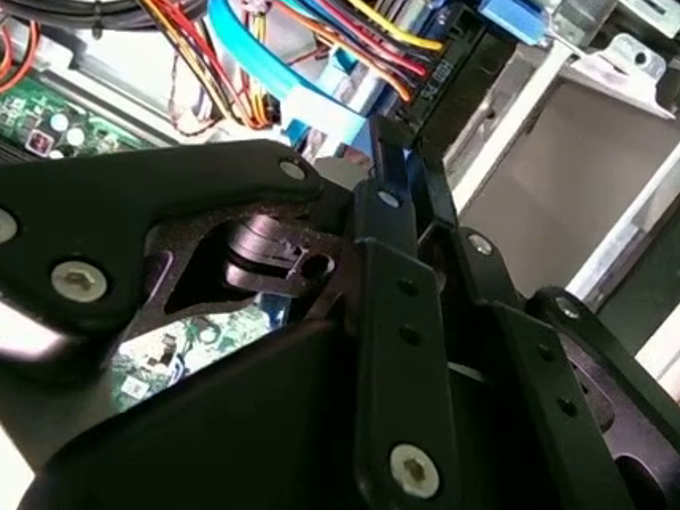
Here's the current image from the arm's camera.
What distance is the point at (668,474) from the camera at? Round it. Say it as you would aloud.
Nine centimetres
If you measured from the camera, how much farther would the point at (392,2) be than the point at (282,348)? Round it. Say it as you would aloud.
Fourteen centimetres
How much distance separates the camera from the point at (386,231)? Round it. Say it as you would aloud.
Eleven centimetres
